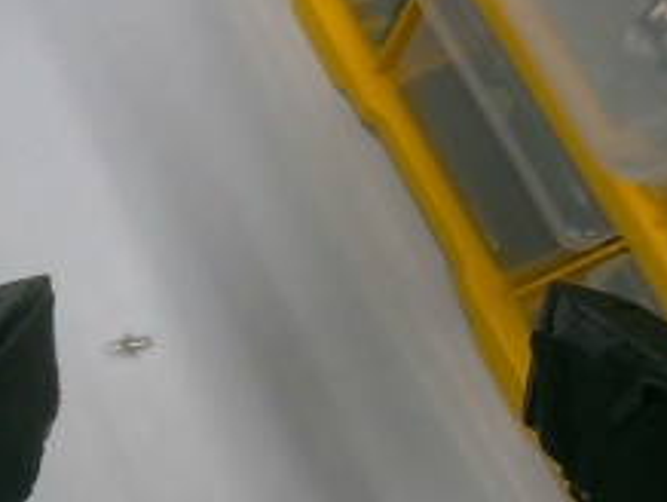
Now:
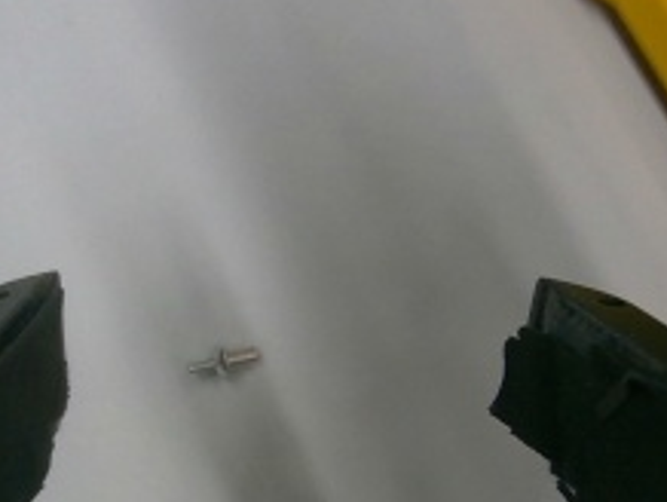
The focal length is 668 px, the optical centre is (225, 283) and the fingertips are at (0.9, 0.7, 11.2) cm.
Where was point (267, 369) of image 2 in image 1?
[159, 352]
